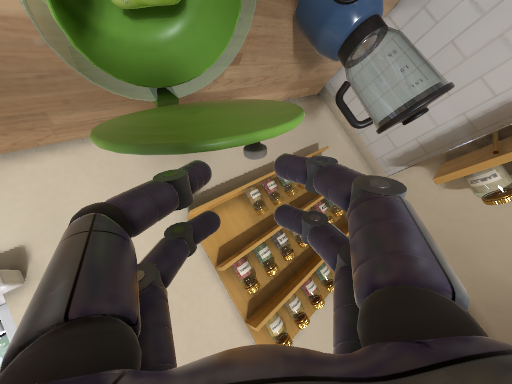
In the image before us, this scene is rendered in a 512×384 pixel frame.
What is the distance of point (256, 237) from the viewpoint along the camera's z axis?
0.565 meters

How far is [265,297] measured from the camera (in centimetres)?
51.4

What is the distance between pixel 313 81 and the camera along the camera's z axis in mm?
863

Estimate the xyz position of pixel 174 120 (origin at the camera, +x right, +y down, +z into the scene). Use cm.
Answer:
(-9.6, -8.4, 22.5)

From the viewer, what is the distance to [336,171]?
10.4 centimetres

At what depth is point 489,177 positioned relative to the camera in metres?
0.585

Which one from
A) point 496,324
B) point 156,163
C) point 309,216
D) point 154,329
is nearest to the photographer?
point 154,329

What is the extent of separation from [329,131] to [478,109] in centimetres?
48.7

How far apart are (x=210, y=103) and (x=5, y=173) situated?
0.451 meters

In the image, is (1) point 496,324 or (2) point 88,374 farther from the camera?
(1) point 496,324

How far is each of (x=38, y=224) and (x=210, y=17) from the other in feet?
1.681

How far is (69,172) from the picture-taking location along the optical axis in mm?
436

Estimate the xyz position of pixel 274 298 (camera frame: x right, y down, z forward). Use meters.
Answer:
(0.048, 0.278, 0.499)

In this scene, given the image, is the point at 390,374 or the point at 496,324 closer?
the point at 390,374

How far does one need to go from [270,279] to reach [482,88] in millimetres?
900

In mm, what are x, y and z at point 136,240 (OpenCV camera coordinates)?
(-277, 113, 443)

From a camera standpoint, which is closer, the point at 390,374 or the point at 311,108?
the point at 390,374

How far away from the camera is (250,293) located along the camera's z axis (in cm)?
46.1

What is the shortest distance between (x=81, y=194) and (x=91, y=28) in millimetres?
327

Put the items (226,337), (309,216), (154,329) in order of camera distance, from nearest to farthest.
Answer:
(154,329), (309,216), (226,337)

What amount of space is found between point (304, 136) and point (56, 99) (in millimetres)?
766

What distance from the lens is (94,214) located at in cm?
7.3

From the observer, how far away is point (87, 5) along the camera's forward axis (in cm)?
26.3
